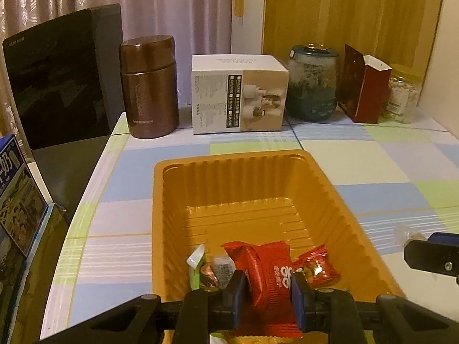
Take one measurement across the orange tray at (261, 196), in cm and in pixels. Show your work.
Actual span ≈ 21.5 cm
Opposite edges: (152, 225), (359, 225)
Span in pixels = 359 - 152 = 207 px
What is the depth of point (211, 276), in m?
0.278
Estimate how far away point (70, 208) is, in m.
0.827
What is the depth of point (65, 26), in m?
0.456
